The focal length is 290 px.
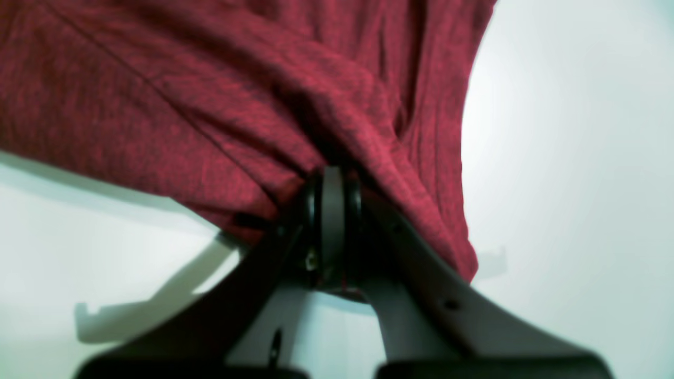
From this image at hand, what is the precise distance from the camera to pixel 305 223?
0.287ft

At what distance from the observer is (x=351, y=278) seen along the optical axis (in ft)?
0.32

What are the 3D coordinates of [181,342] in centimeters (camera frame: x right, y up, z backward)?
(-2.7, -2.6, -4.9)

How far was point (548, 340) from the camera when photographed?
49 millimetres

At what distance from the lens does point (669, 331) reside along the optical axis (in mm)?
178

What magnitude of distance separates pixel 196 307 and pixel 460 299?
53 mm

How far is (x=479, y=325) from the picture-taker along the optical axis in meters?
0.05

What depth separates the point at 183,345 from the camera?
0.158 ft

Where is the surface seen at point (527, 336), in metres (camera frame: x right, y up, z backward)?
(0.033, -0.025, -0.050)

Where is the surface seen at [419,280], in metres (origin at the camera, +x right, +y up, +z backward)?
(0.018, -0.020, -0.063)

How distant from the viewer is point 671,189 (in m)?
0.17

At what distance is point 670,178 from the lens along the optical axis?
0.541ft

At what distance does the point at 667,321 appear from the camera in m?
0.18
